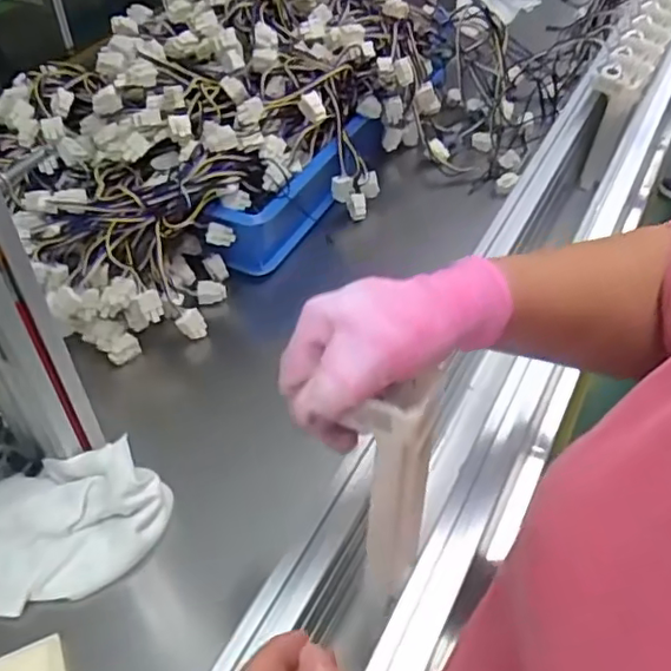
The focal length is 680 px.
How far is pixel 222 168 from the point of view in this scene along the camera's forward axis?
73.3 cm

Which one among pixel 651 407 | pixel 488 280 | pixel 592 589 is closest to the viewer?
pixel 592 589

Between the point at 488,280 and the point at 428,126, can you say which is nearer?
the point at 488,280

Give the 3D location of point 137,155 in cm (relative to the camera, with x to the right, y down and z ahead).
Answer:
(-21.8, -19.8, 72.9)

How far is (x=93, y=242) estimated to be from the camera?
0.679 metres

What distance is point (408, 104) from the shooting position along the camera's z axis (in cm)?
94.3

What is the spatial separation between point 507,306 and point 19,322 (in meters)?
0.354

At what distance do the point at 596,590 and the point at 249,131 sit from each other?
0.632m

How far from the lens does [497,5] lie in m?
1.329

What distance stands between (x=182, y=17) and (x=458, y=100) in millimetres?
444

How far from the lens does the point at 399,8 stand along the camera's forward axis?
86.9 centimetres

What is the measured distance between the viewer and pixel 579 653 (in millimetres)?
242

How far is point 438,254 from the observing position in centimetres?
89.6

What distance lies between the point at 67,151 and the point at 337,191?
1.070ft

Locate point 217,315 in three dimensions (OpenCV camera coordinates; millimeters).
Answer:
(-139, -24, 786)

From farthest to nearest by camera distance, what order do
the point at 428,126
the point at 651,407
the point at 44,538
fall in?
the point at 428,126 > the point at 44,538 > the point at 651,407

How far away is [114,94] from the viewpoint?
2.478 feet

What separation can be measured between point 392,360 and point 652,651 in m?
0.165

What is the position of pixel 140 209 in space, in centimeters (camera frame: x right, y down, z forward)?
(-19.9, -12.9, 68.0)

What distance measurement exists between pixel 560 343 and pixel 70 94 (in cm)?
63.0

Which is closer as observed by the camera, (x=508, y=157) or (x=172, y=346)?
(x=172, y=346)

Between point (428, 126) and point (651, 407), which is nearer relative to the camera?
point (651, 407)

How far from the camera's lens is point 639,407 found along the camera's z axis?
28.7 centimetres
